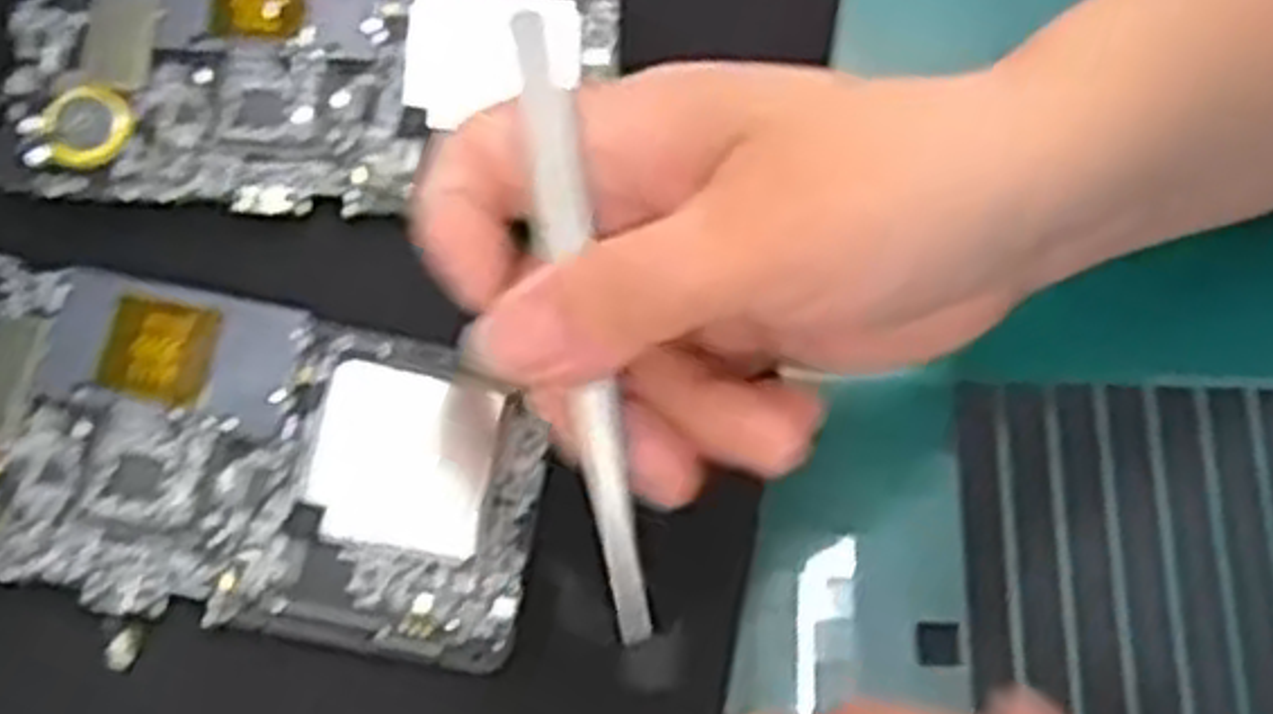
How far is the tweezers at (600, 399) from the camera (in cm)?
27.7
